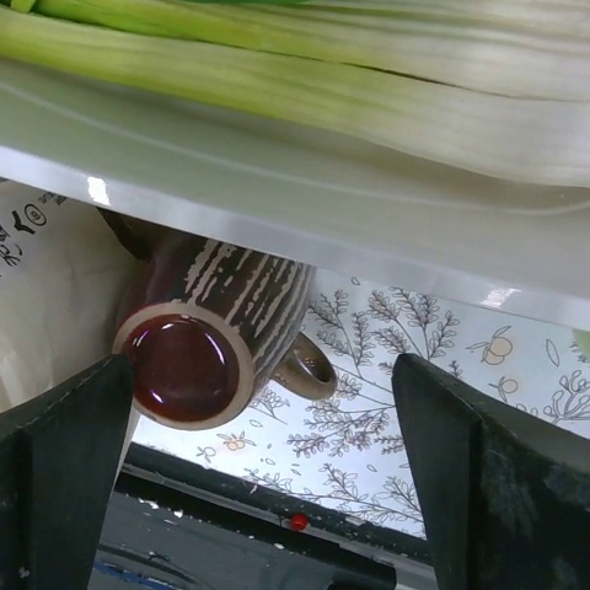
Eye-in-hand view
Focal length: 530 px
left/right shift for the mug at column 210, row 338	Left: 1.3 cm.
